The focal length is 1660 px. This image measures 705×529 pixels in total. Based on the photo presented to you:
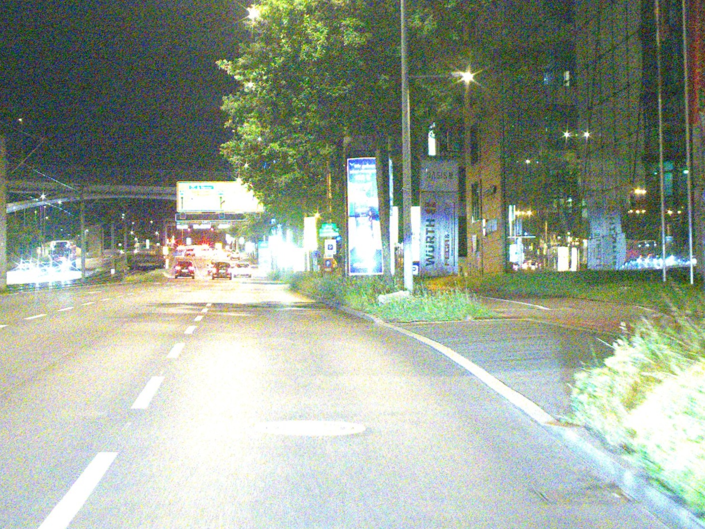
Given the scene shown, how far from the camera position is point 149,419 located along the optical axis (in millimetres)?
13276

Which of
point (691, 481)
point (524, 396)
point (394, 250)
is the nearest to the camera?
point (691, 481)

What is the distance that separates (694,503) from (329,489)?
2.21m

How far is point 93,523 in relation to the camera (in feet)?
28.2

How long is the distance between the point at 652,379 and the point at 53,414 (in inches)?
191

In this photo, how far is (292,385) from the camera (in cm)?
1616

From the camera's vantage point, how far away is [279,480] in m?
10.1

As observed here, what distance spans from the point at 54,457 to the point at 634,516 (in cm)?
400

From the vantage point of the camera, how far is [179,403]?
14.5 metres

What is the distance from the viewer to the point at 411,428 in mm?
12879

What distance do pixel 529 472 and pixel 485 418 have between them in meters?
2.94

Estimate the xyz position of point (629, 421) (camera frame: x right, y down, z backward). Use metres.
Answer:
(1.77, 1.00, -10.66)

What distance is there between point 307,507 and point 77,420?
4420 millimetres

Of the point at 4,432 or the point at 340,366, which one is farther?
the point at 340,366

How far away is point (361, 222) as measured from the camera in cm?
5812

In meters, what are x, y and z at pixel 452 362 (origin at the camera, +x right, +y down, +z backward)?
(1.15, 1.12, -19.25)

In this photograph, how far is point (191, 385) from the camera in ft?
52.5

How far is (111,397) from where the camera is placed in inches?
583

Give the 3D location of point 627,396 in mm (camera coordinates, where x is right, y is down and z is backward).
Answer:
(1884, 896, -11416)

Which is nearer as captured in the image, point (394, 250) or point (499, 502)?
point (499, 502)

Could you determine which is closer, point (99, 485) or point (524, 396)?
point (99, 485)

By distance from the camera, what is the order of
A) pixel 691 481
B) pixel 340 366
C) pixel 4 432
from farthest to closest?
pixel 340 366 > pixel 4 432 > pixel 691 481

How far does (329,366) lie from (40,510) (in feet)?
31.6
